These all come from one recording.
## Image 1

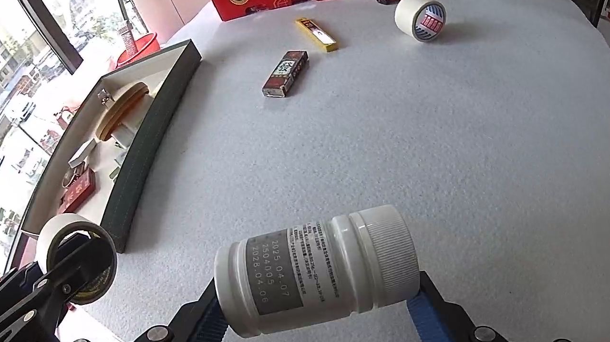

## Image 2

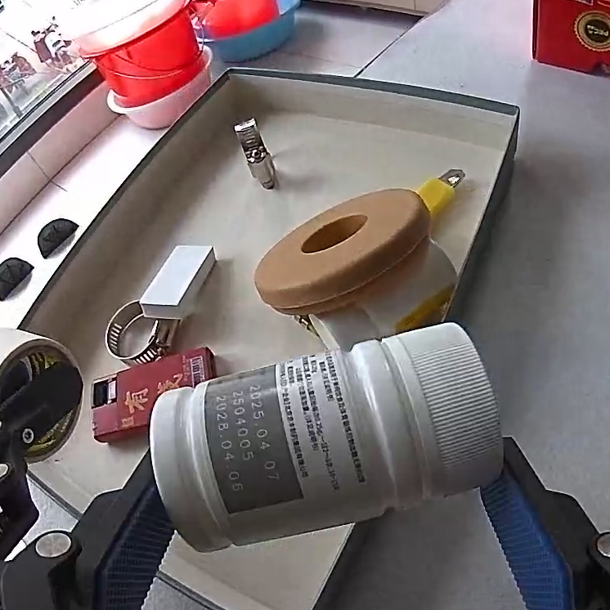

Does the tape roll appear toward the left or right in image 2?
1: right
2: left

2

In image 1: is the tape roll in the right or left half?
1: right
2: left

1

